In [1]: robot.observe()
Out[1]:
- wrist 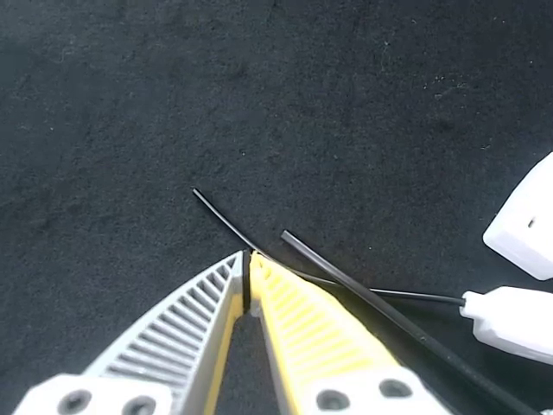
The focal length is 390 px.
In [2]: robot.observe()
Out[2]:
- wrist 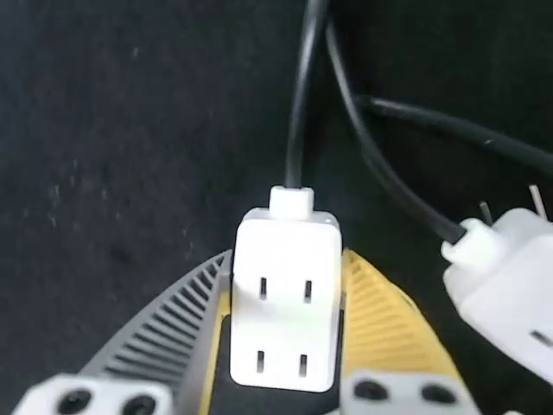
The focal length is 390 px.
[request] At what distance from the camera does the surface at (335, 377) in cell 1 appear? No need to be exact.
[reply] Along the camera's viewing axis, the surface at (335, 377) in cell 1 is 0.08 m out.
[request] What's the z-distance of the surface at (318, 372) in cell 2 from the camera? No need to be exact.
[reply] The estimated depth of the surface at (318, 372) in cell 2 from the camera is 0.10 m.
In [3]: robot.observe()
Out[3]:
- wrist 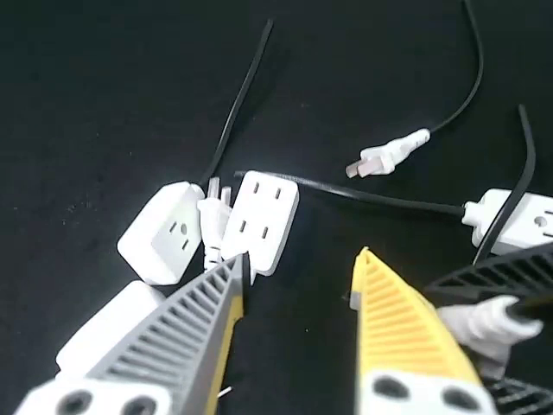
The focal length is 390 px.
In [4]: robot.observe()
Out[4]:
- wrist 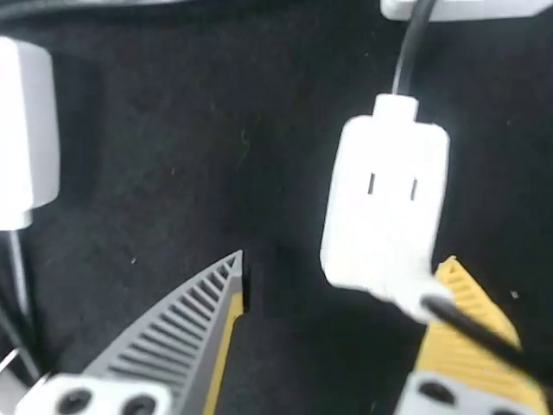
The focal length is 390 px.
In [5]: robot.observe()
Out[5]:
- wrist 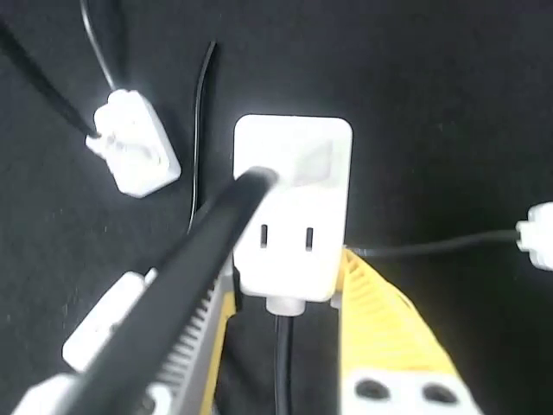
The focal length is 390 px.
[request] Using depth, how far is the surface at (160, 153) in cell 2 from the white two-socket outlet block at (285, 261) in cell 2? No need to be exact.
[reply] As the crow flies, the surface at (160, 153) in cell 2 to the white two-socket outlet block at (285, 261) in cell 2 is 0.05 m.
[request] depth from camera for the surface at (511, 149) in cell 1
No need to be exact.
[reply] Relative to the camera, the surface at (511, 149) in cell 1 sits at a depth of 0.19 m.
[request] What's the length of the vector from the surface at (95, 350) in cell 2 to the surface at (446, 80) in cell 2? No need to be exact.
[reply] The 3D distance between the surface at (95, 350) in cell 2 and the surface at (446, 80) in cell 2 comes to 0.13 m.
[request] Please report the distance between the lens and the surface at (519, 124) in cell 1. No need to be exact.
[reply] The picture puts the surface at (519, 124) in cell 1 at a depth of 0.19 m.
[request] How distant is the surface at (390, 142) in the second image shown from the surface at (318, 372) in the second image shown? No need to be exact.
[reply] A straight line from the surface at (318, 372) in the second image shown to the surface at (390, 142) in the second image shown would be 0.06 m long.
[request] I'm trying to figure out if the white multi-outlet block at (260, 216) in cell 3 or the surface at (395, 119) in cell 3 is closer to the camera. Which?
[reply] Of the two, the white multi-outlet block at (260, 216) in cell 3 and the surface at (395, 119) in cell 3, the one nearest the camera is the white multi-outlet block at (260, 216) in cell 3.
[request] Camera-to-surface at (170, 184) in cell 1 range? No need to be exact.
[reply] Looking through the camera, the surface at (170, 184) in cell 1 is about 0.20 m away.
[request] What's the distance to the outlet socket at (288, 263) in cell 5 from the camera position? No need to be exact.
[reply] The outlet socket at (288, 263) in cell 5 sits 0.11 m from the camera.
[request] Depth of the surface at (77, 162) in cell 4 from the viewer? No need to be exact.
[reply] Along the camera's viewing axis, the surface at (77, 162) in cell 4 is 0.13 m out.
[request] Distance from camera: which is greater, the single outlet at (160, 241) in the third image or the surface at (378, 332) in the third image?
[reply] Between the single outlet at (160, 241) in the third image and the surface at (378, 332) in the third image, the greater distance from the camera belongs to the single outlet at (160, 241) in the third image.
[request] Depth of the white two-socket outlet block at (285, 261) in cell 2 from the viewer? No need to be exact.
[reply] Measured from the camera, the white two-socket outlet block at (285, 261) in cell 2 is 0.10 m away.
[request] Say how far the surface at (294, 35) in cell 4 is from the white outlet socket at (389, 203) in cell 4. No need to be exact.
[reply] The 3D distance between the surface at (294, 35) in cell 4 and the white outlet socket at (389, 203) in cell 4 comes to 0.06 m.
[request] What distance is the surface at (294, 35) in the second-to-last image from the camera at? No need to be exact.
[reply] Measured from the camera, the surface at (294, 35) in the second-to-last image is 0.13 m away.
